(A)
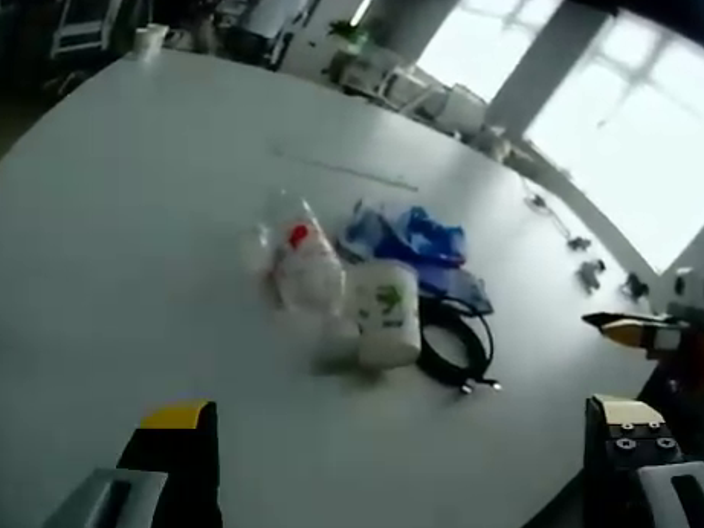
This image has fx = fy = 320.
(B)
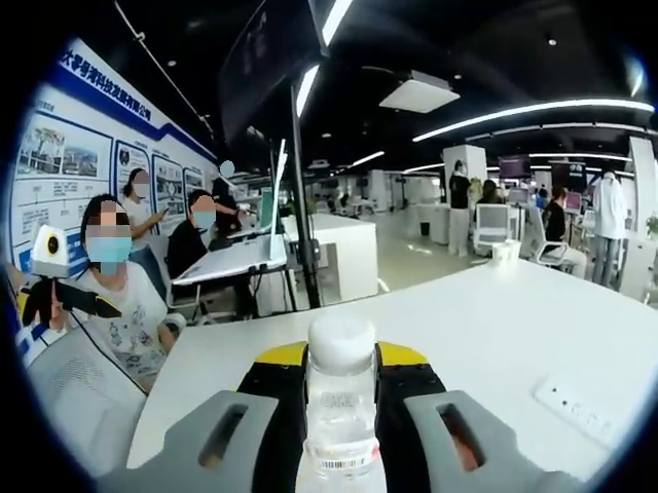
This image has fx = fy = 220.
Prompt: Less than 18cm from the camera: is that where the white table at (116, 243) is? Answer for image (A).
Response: no

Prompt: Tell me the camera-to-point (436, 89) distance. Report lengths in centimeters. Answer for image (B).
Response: 212.1

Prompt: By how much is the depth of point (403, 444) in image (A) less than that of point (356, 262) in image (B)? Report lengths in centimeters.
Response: 174.1

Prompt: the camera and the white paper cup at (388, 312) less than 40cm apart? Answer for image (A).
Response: yes

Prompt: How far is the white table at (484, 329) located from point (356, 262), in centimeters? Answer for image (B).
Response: 163.4

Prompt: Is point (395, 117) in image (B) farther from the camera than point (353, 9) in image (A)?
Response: no

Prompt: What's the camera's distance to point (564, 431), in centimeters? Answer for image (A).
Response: 30.9

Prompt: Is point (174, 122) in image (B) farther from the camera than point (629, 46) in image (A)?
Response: yes

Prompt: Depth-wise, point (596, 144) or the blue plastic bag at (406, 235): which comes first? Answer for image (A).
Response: blue plastic bag at (406, 235)

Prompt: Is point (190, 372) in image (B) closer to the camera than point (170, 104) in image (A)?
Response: yes

